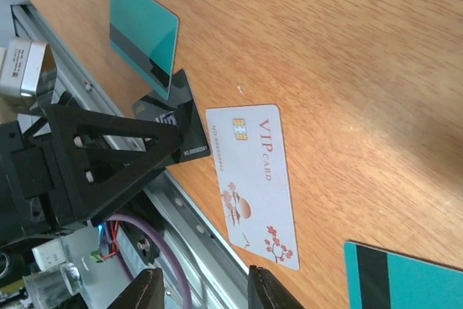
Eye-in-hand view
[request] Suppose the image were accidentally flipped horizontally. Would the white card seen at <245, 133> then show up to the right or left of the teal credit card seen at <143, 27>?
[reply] left
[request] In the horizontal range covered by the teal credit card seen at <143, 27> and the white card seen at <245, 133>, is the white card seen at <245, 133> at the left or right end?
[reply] right
